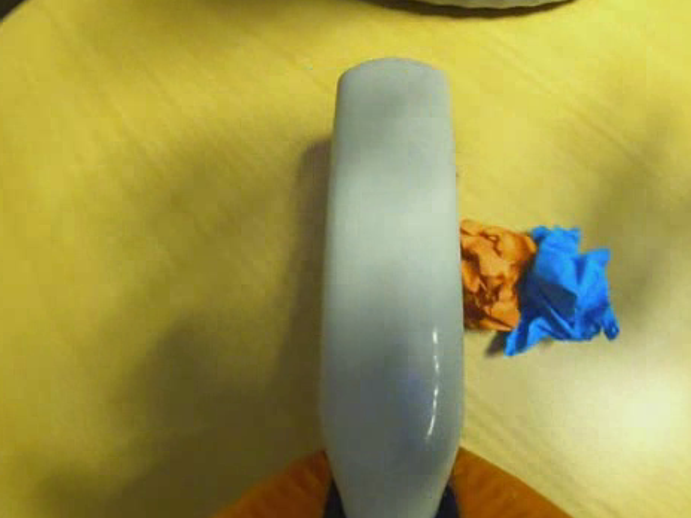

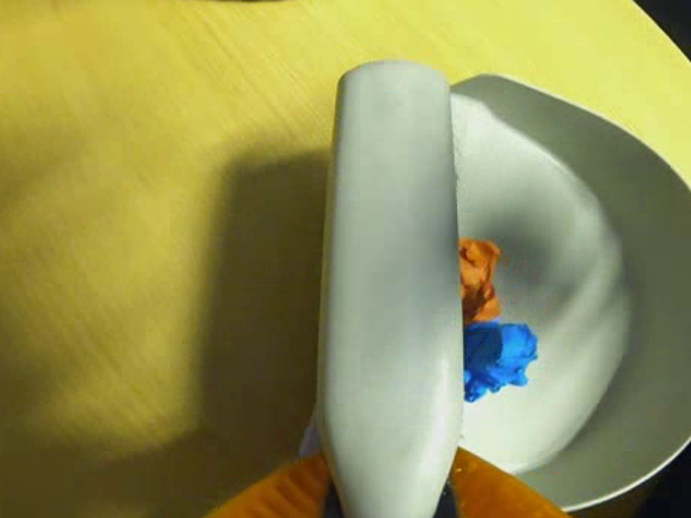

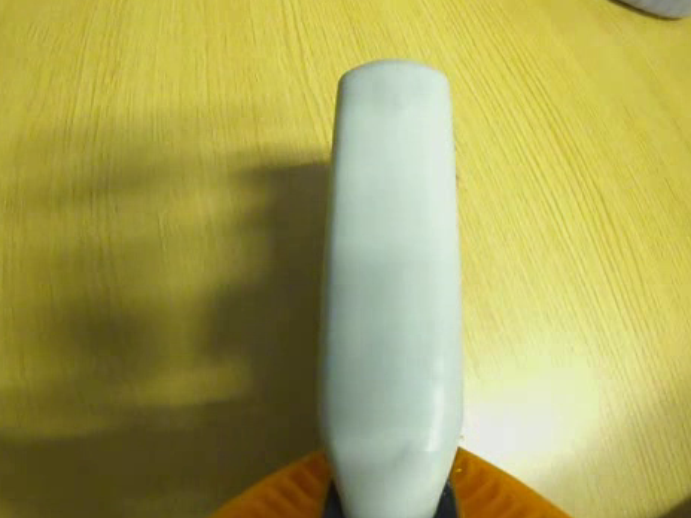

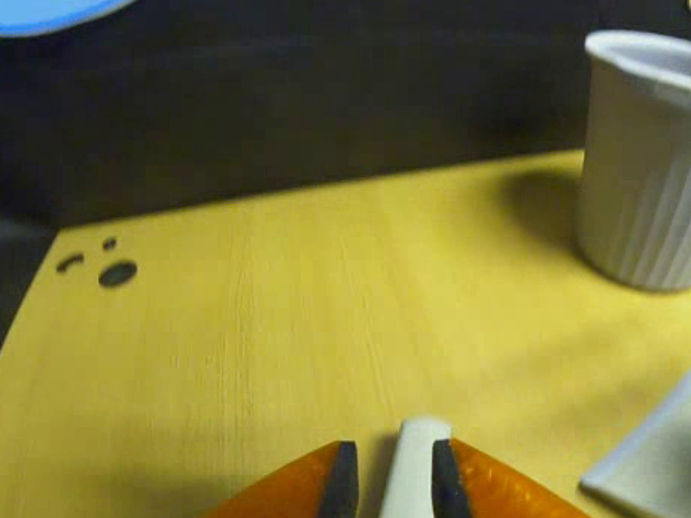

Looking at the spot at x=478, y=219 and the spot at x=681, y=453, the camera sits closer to the spot at x=681, y=453.
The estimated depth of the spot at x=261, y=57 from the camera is 35.8 cm.
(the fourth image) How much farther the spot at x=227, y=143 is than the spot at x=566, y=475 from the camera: 20.0 cm.
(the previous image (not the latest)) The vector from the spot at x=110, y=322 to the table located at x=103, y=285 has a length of 1.6 cm.
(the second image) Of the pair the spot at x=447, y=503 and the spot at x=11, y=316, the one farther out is the spot at x=11, y=316.
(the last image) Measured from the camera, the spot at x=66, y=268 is 40.4 cm away.
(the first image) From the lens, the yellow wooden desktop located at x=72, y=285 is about 18.2 cm away.
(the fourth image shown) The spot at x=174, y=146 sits 40.7 cm from the camera.
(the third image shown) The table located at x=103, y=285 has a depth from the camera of 16.2 cm.
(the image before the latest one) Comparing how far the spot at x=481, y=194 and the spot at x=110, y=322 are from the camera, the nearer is the spot at x=110, y=322.
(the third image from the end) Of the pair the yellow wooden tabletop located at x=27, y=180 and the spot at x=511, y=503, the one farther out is the yellow wooden tabletop located at x=27, y=180.
